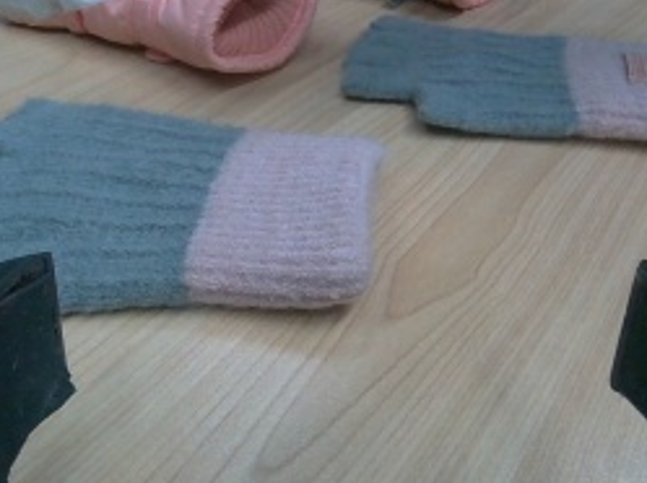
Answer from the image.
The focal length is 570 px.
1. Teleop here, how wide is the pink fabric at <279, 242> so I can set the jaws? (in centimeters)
Maybe 5.3cm.
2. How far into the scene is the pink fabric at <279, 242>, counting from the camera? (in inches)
6.5in or so.
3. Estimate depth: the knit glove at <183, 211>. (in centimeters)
About 18.3cm.
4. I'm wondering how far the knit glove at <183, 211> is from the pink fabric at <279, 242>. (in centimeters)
Straight line: 3.7cm.
